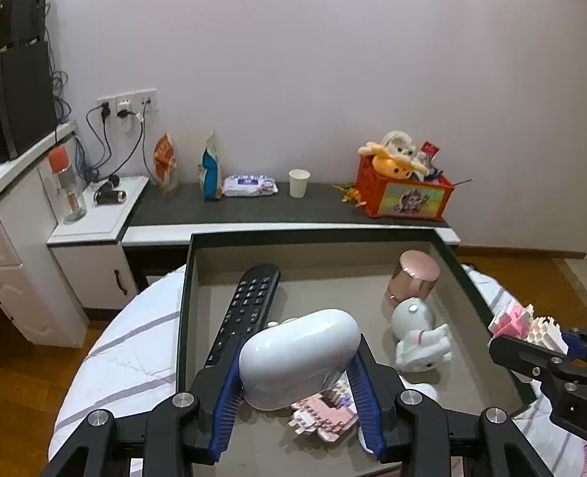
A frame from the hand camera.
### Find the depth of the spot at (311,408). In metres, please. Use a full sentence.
From where the picture was taken, the spot at (311,408) is about 0.182 m away.

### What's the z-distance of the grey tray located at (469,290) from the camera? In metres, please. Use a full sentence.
The grey tray located at (469,290) lies at roughly 0.264 m from the camera.

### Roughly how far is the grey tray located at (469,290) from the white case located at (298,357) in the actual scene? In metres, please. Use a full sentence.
The segment joining the grey tray located at (469,290) and the white case located at (298,357) has a length of 0.252 m.

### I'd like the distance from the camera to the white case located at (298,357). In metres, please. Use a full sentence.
The distance between the lens and the white case located at (298,357) is 0.090 m.

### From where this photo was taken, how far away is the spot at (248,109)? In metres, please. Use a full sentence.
The photo places the spot at (248,109) at a depth of 0.978 m.

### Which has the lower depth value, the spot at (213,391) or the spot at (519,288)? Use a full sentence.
Of the spot at (213,391) and the spot at (519,288), the camera is closer to the spot at (213,391).

